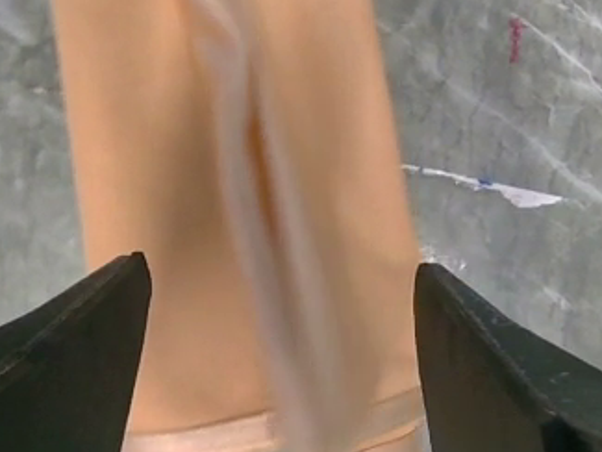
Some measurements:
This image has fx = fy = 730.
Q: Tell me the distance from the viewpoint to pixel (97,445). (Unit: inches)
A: Around 4.7 inches.
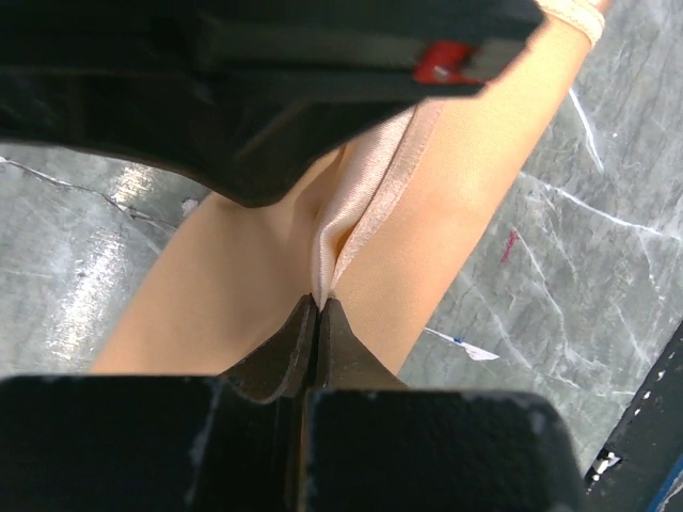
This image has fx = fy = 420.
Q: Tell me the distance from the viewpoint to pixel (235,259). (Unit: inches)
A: Around 5.5 inches.
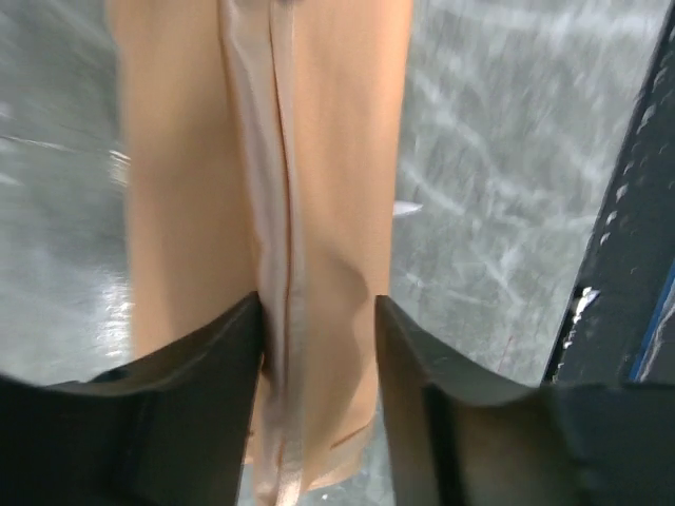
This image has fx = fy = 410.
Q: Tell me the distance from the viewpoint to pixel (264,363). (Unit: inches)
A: Around 5.5 inches.
